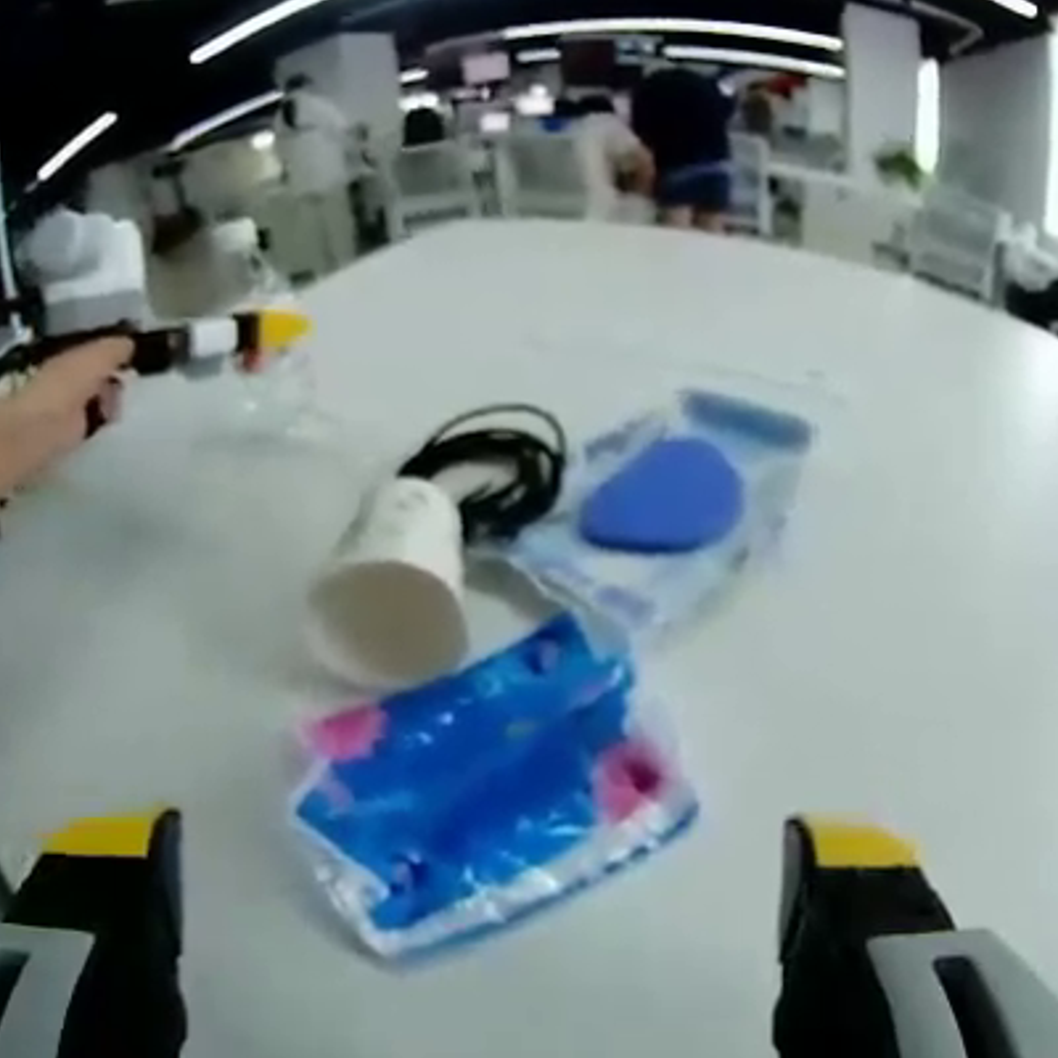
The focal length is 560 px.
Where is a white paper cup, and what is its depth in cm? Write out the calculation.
Location: (387, 628)
Edges: (313, 589), (461, 580)
Size in pixels = √((461 - 313)² + (589 - 580)²) = 148 px
True size ≈ 5.8 cm
Depth = focal length × true size / size in pixels = 560 × 5.8 / 148 = 21.9 cm
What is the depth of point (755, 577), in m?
0.261
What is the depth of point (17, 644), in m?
0.301
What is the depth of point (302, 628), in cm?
28.0
